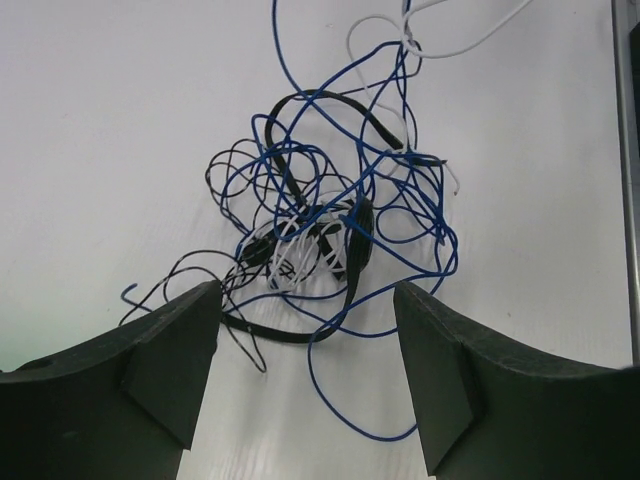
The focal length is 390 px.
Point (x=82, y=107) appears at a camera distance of 29 centimetres.
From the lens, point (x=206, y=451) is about 21 centimetres away.
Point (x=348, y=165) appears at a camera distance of 28 centimetres.
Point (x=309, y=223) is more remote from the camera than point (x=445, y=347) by 16 centimetres.
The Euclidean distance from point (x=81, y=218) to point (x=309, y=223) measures 15 centimetres.
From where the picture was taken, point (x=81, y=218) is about 26 centimetres away.
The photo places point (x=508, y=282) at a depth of 25 centimetres.
